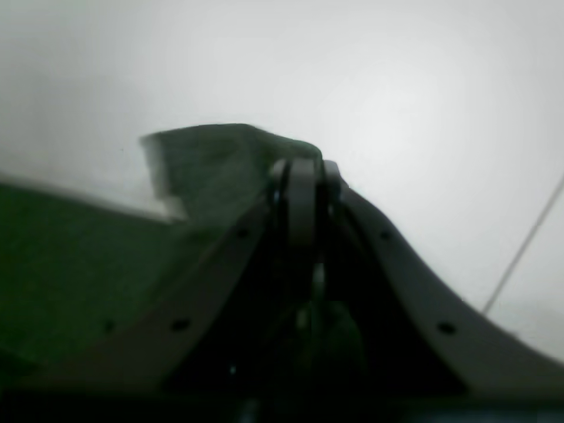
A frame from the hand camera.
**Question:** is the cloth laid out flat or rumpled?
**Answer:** rumpled

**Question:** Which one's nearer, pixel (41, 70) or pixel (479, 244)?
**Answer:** pixel (479, 244)

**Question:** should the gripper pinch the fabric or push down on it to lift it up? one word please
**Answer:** pinch

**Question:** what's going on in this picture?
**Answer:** a blurry, dim close-up of a dark gripper over some crumpled dark green fabric on a pale surface.

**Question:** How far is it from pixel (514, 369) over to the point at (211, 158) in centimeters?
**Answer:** about 11.6 cm

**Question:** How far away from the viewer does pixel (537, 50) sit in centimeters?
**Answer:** about 10.7 cm

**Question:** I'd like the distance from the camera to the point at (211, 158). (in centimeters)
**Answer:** about 13.2 cm

